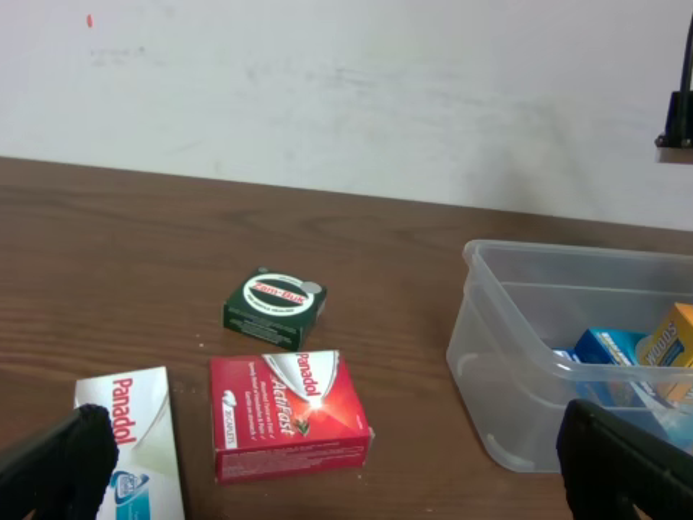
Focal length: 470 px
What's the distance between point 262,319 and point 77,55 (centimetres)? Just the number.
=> 39.8
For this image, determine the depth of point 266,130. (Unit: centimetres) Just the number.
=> 57.3
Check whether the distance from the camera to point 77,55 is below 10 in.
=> No.
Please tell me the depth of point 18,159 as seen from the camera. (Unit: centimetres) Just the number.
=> 55.9
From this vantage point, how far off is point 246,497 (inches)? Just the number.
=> 9.9
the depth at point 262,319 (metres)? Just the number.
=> 0.348
